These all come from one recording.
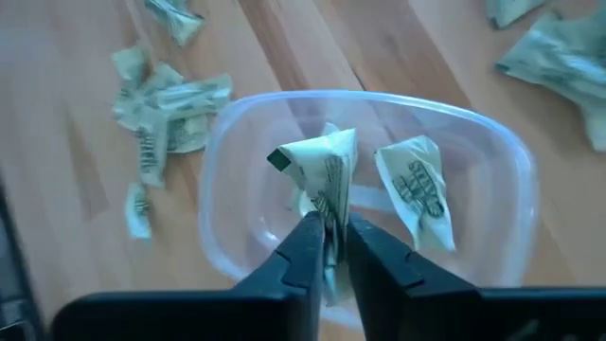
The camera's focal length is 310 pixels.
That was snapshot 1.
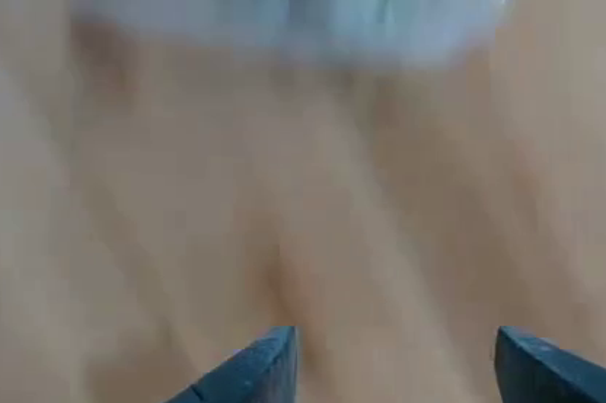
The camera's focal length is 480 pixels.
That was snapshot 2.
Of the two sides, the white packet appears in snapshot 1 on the right.
